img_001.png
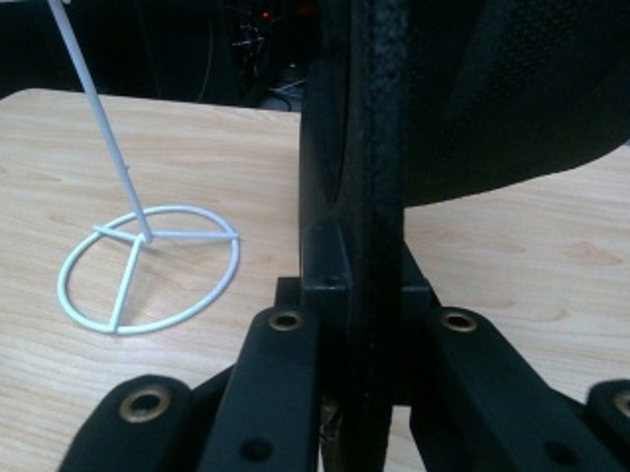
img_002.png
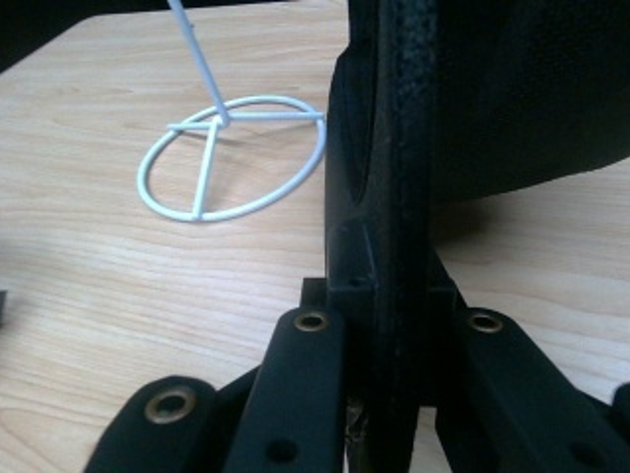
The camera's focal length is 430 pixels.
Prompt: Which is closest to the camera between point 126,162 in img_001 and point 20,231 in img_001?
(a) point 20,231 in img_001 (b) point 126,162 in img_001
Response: a

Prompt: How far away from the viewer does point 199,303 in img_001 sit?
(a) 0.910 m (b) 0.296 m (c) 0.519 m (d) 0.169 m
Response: b

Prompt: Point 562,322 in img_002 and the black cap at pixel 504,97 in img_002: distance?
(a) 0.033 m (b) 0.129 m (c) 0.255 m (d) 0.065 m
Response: b

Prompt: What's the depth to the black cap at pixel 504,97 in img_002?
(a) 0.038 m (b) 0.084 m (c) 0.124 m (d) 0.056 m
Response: b

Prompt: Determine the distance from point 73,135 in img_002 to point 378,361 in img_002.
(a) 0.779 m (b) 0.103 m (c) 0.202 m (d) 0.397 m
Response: d

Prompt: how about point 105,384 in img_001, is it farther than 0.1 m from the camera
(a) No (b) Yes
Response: b

